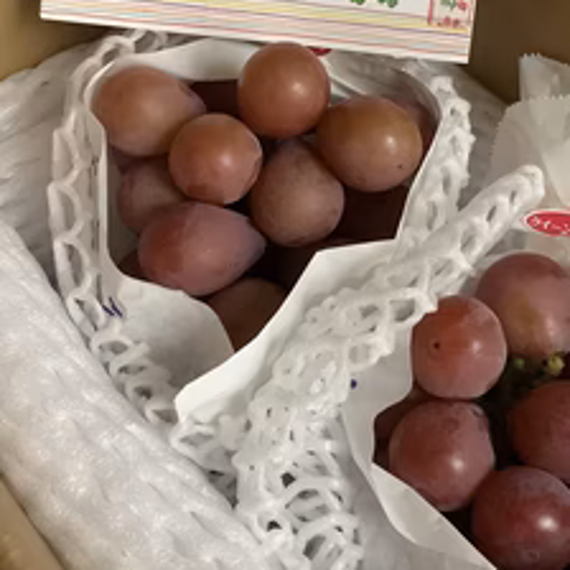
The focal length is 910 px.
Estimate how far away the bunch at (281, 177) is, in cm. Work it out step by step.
Opposite edges: (97, 120), (431, 120)
Physical size ≈ 12.0 cm
Size in the image = 431 − 97 = 334 px
Distance from the camera = focal length × physical size ÷ size in the image = 910 × 12.0 ÷ 334 = 32.7 cm
